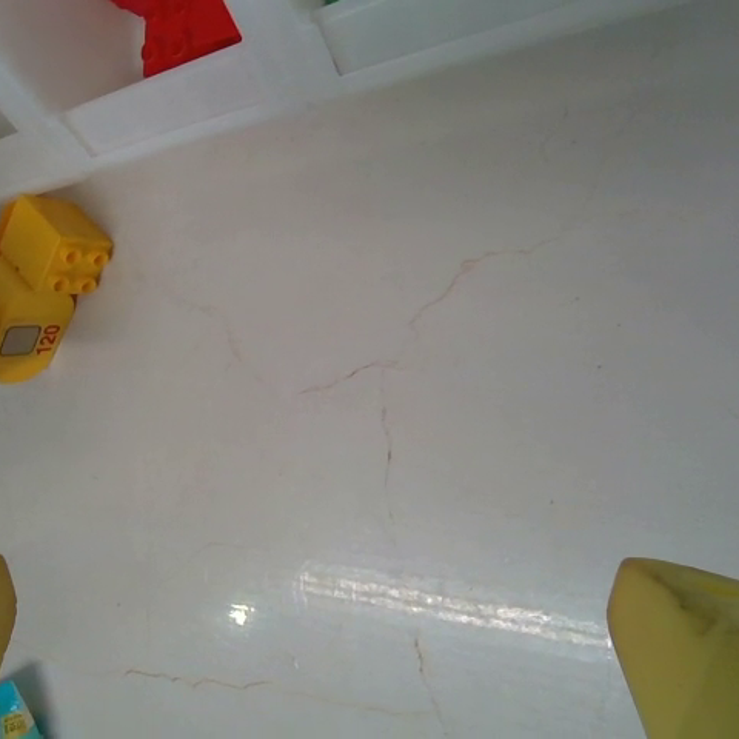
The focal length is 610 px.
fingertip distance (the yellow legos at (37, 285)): 24.2 cm
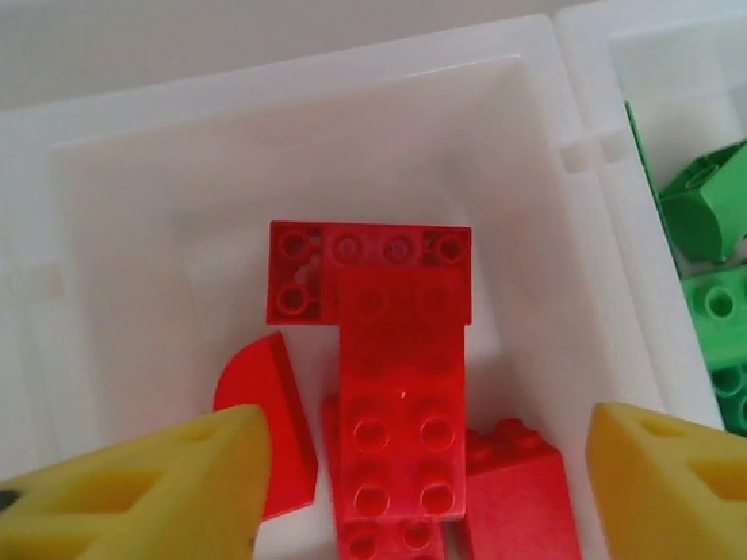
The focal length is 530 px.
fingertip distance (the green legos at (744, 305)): 10.2 cm
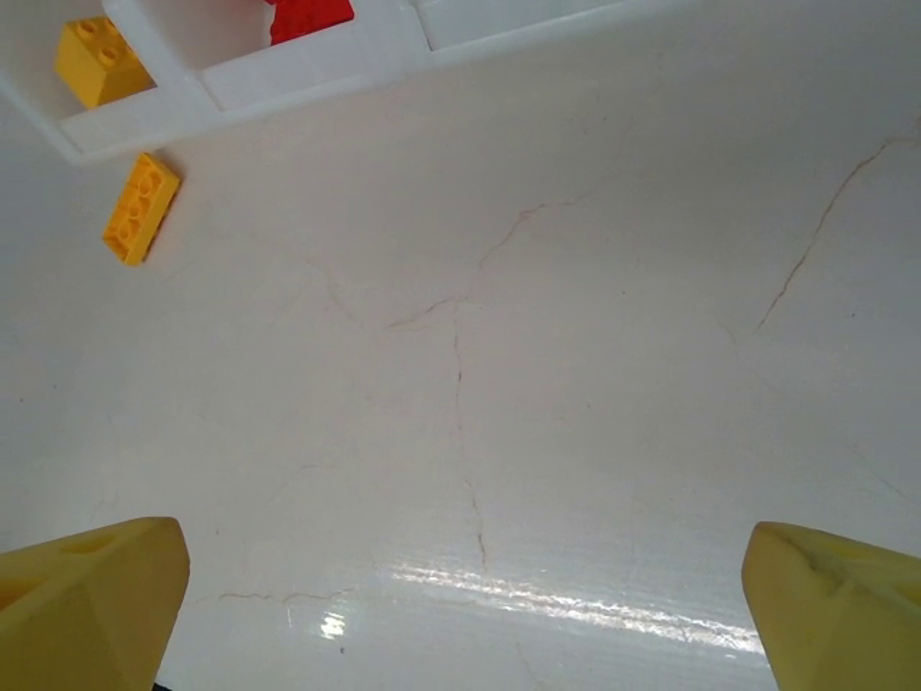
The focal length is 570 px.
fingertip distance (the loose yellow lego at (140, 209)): 33.3 cm
